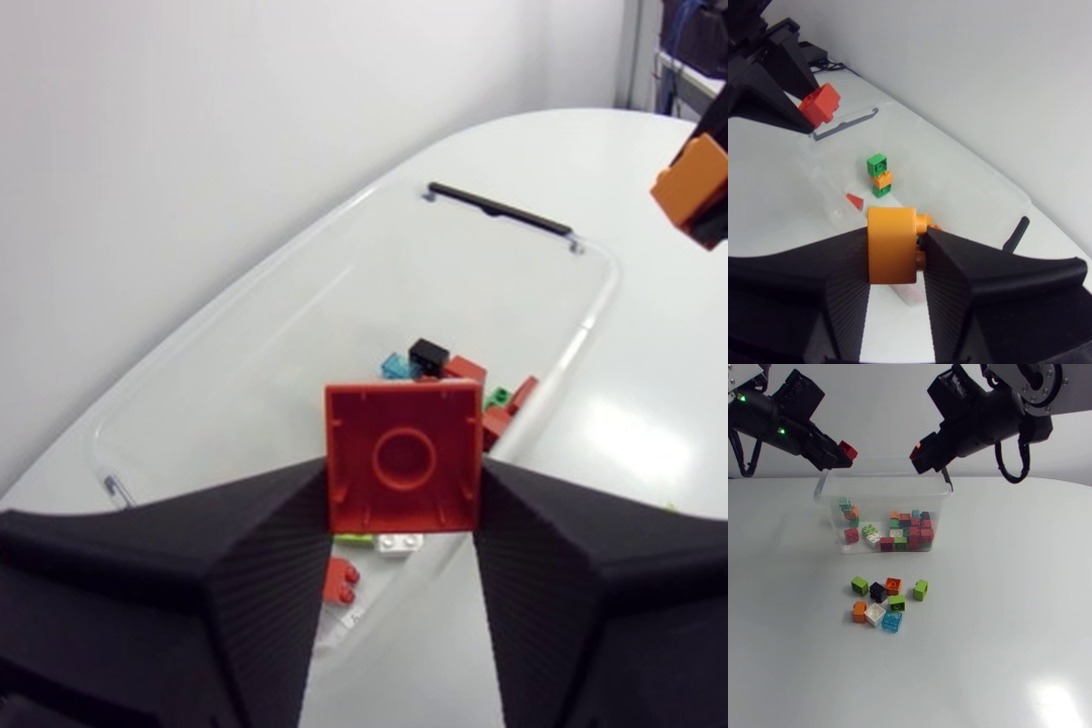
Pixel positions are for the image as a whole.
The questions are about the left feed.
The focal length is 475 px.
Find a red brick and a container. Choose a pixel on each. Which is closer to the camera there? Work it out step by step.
Red brick: at (404, 455), depth: about 9.2 cm
Container: at (276, 333), depth: about 30.0 cm
Compare the depths: 9.2 < 30.0
Answer: red brick
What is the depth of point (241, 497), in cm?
6.9
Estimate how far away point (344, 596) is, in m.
0.298
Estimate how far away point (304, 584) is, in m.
0.077
